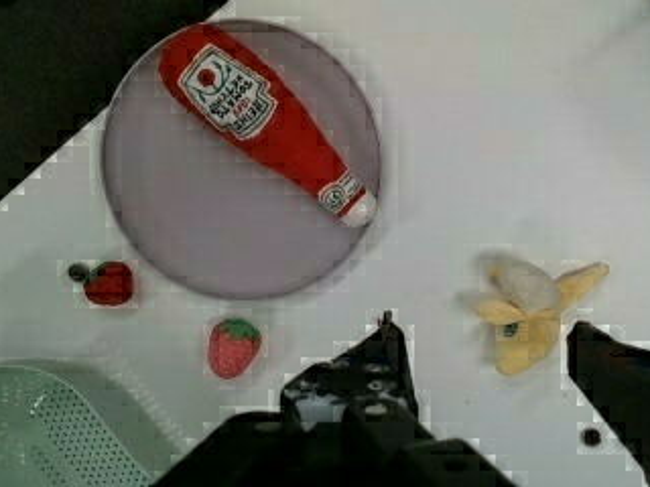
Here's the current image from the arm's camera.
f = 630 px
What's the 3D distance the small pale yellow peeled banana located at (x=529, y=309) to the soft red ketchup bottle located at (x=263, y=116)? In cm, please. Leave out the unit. 29.1
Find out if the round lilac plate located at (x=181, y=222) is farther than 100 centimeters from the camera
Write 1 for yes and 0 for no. 0
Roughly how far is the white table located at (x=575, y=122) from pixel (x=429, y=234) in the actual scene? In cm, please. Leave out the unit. 17.4
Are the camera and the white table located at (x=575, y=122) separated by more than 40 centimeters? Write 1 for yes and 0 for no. 1
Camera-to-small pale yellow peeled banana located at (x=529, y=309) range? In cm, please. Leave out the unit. 55.8
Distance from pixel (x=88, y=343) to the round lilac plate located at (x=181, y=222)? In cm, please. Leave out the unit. 14.2
